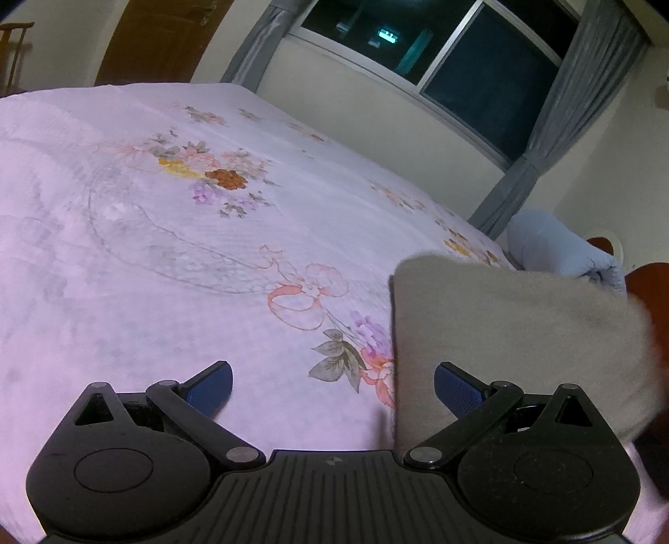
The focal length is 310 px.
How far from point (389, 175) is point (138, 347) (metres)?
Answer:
1.121 m
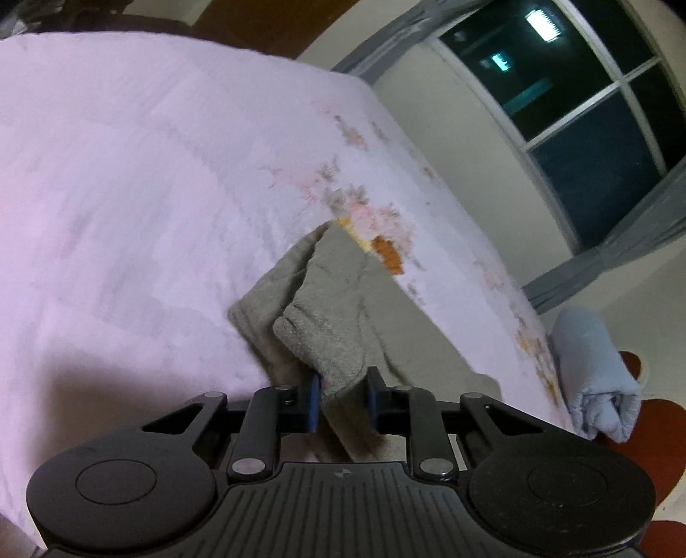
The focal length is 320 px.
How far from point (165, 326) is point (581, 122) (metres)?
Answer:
2.087 m
